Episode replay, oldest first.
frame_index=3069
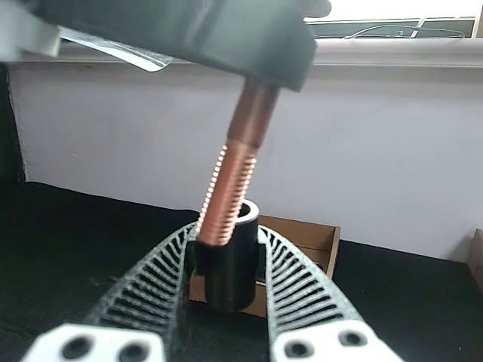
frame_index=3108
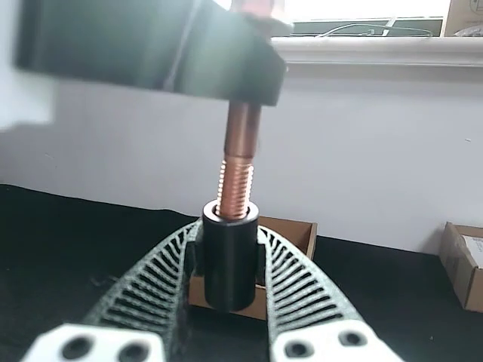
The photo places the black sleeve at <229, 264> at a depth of 12.1 cm.
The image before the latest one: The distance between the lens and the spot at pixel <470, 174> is 40.3 cm.
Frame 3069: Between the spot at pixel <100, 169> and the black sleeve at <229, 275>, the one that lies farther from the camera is the spot at pixel <100, 169>.
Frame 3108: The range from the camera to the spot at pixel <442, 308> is 36.7 cm.
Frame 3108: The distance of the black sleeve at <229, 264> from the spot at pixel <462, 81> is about 38.9 cm.
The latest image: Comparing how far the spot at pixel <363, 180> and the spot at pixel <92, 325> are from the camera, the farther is the spot at pixel <363, 180>.
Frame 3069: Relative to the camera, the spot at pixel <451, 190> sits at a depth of 41.6 cm.
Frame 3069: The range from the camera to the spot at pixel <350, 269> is 45.5 cm.
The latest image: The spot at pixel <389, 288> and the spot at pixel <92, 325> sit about 40.2 cm from each other.
